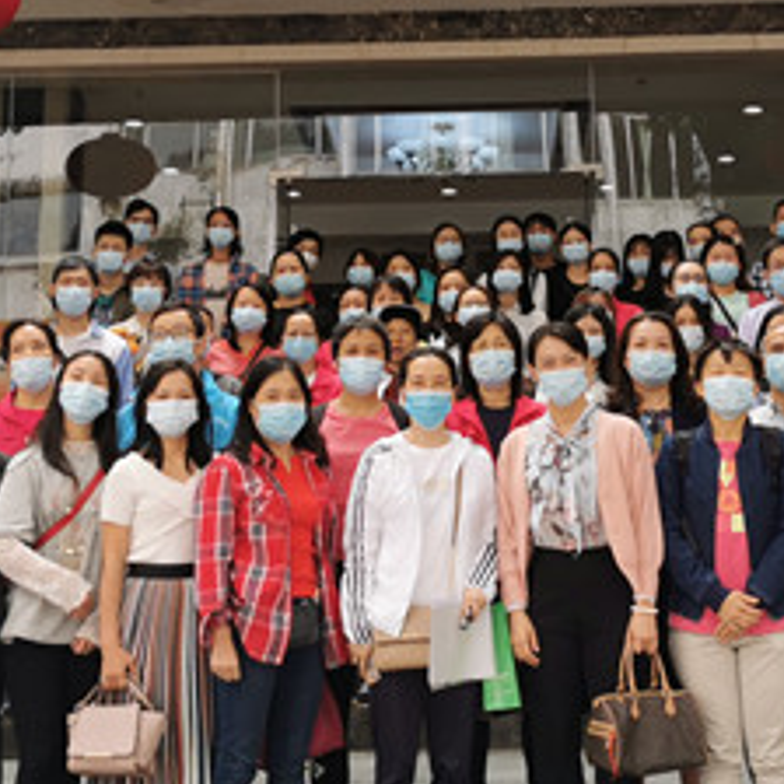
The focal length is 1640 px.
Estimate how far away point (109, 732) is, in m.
4.375
